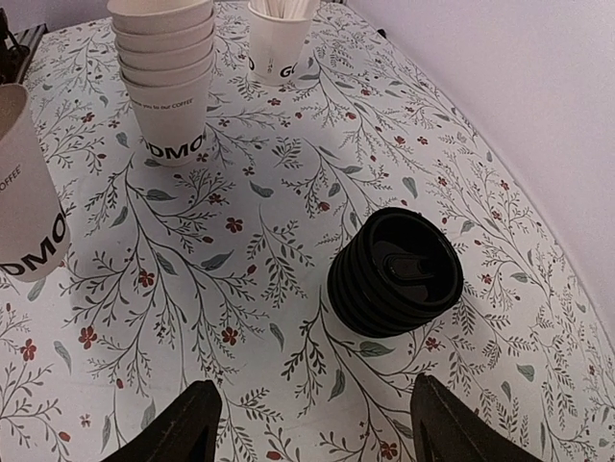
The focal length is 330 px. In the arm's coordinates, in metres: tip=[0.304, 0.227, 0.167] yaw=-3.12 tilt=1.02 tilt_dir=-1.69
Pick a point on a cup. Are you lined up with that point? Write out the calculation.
Cup: pixel (276, 38)
Spot straight below the gripper: (267, 407)
Gap right in the image ≈ -0.020 m, after correcting for the viewing angle (in raw pixels, the point is right of the landing spot)
Gap up in the image ≈ 0.386 m
Image right, in the arm's axes = (cos(yaw), sin(yaw)) = (cos(-3.12), sin(-3.12)) = (-1.000, -0.022)
Image up, in the arm's axes = (-sin(yaw), cos(yaw)) = (0.022, -1.000)
Move = gap right · image right + gap up · image up = -0.020 · (-1.000, -0.022) + 0.386 · (0.022, -1.000) = (0.028, -0.386) m
Target = tip + move = (0.304, 0.227) + (0.028, -0.386) = (0.332, -0.159) m
Length of the move = √(0.028² + (-0.386)²) = 0.387 m
Lined up (within 0.02 m)? 0.387 ≥ 0.02, so no
